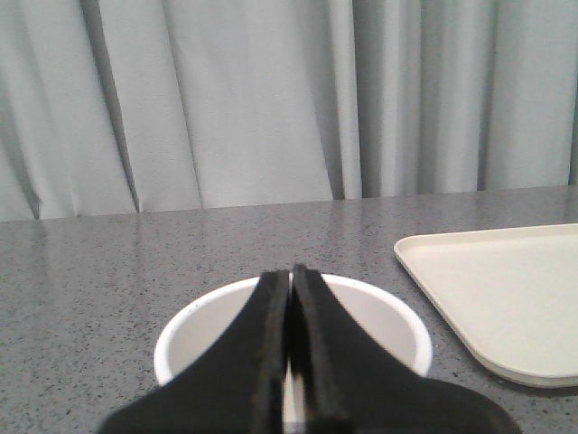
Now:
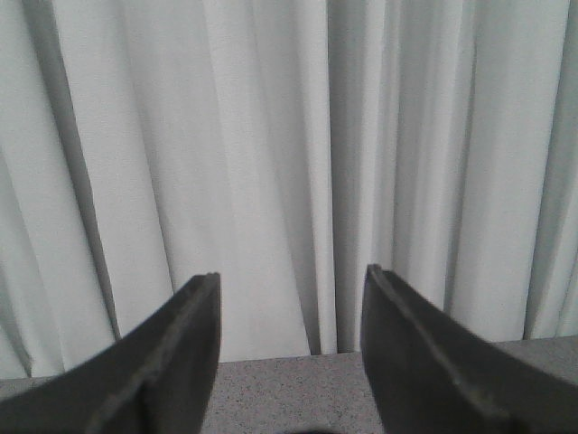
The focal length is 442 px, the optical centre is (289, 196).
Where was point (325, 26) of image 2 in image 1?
out of view
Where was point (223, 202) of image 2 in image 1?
[237, 22]
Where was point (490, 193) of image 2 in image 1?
[525, 17]
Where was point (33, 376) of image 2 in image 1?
[41, 218]
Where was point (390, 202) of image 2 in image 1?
[416, 32]
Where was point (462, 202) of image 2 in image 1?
[495, 35]
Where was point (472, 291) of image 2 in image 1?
[508, 137]
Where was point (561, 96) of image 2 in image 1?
out of view
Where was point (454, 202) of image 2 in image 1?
[486, 31]
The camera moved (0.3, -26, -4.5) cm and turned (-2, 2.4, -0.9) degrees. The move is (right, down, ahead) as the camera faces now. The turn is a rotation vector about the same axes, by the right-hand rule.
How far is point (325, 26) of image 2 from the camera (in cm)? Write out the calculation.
Match in image 1: out of view, so can't triangulate
Depth ≈ 54.2 cm
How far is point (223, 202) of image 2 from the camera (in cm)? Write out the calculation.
Match in image 1: (237, 22)
Lens distortion: small
With the camera's turn undone = (237, 22) rotated by (2, -2.4, 0.9) degrees = (220, 2)
Shift in y = 2 - 202 = -200 px
Pixels from centre = 2 - 196 = -194 px
Depth = (focal length · move down - pixels from centre · move ahead) / shift = (442 · (-26) - (-194) · (-4.5)) / (-200) = (-11492 - 873) / (-200) = -12365 / (-200) = 61.8 cm
